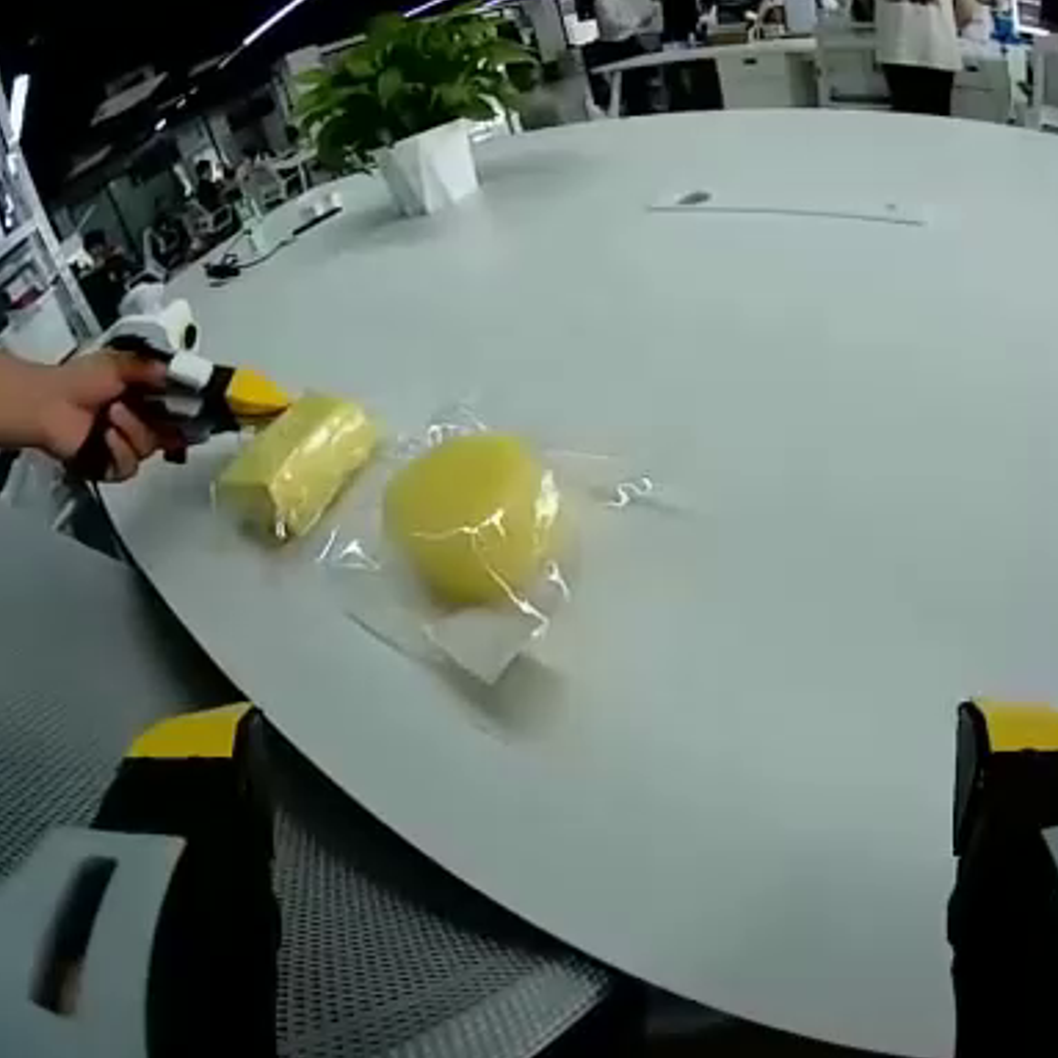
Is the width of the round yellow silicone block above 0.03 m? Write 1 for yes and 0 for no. 1
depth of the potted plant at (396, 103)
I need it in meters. around 0.657 m
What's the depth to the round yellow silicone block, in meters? around 0.238 m
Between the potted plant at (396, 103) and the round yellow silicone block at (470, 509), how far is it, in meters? around 0.702 m
